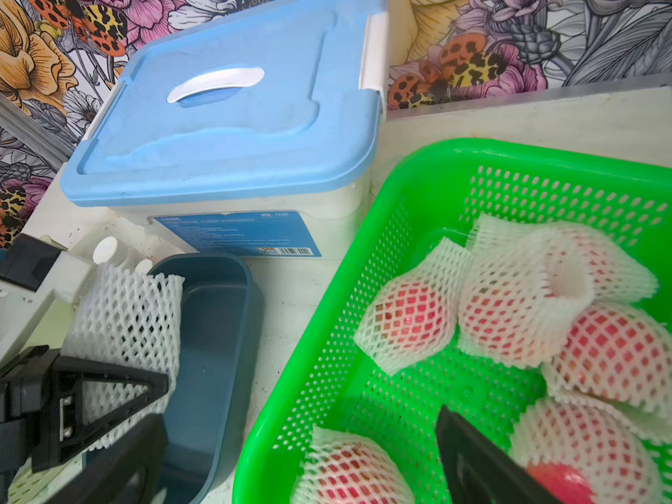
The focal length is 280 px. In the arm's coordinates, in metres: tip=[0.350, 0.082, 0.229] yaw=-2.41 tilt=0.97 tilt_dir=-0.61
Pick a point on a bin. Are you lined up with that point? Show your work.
Bin: pixel (245, 348)
Where the gripper would land if it went straight down: (370, 421)
Error right in the picture ≈ -0.117 m
Error up in the picture ≈ 0.062 m
Picture right, in the arm's axes = (cos(yaw), sin(yaw)) = (cos(-2.41), sin(-2.41)) = (-0.744, -0.668)
Picture up, in the arm's axes = (-sin(yaw), cos(yaw)) = (0.668, -0.744)
Move = error right × picture right + error up × picture up = -0.117 × (-0.744, -0.668) + 0.062 × (0.668, -0.744) = (0.128, 0.032) m
Target = tip + move = (0.350, 0.082) + (0.128, 0.032) = (0.478, 0.114) m
Distance to move = √(0.128² + 0.032²) = 0.132 m
Lined up (within 0.02 m)? 0.132 ≥ 0.02, so no
